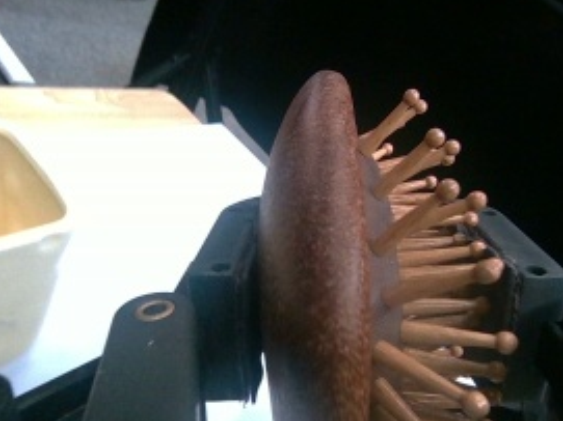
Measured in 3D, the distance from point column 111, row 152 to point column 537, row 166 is 0.91 meters.
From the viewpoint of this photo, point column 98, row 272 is 0.33 meters away.
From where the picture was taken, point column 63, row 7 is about 1.89 meters away.
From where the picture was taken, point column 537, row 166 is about 0.97 meters away.
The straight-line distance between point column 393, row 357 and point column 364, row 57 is 1.23 meters.
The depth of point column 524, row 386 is 0.08 meters.
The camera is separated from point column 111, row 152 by 0.43 meters.
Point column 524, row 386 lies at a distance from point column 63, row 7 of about 2.20 meters.
